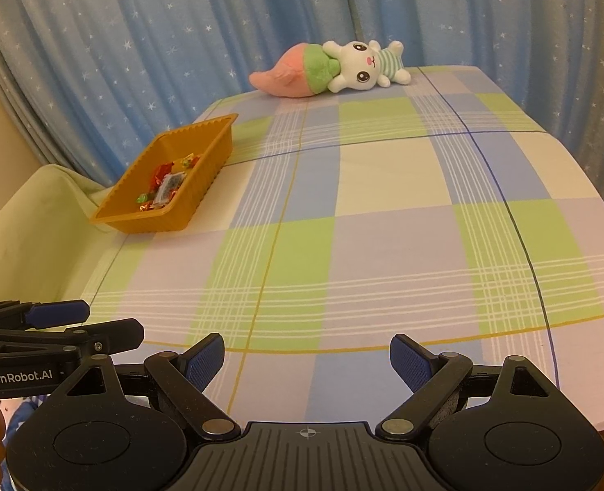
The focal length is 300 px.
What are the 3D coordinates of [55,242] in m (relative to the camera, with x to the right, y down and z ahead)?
(-1.050, -0.031, 0.996)

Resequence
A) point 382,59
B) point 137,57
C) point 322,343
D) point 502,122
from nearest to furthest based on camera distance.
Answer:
point 322,343, point 502,122, point 382,59, point 137,57

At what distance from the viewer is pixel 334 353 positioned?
26.0 centimetres

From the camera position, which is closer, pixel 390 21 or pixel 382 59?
pixel 382 59

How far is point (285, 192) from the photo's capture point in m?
0.440

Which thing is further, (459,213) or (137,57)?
(137,57)

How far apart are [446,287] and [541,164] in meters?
0.282

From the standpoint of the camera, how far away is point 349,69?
594mm

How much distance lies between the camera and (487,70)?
28.28 inches

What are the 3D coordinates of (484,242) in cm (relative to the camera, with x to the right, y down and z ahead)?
(19.7, -0.6, 29.0)

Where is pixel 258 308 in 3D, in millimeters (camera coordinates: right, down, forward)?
(-46, 66, 315)

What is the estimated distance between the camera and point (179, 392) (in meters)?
0.066

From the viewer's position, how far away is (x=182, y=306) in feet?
1.132

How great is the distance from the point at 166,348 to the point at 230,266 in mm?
126

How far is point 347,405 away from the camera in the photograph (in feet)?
0.735

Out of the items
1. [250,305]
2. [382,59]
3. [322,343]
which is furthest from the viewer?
[382,59]

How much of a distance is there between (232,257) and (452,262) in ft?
0.842

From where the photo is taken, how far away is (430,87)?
58.0 centimetres

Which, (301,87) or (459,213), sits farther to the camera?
(301,87)

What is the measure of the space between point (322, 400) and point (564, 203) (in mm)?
377

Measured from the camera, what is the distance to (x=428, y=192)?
0.364m

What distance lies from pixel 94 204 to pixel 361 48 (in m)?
1.249

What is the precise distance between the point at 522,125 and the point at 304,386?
0.545 m
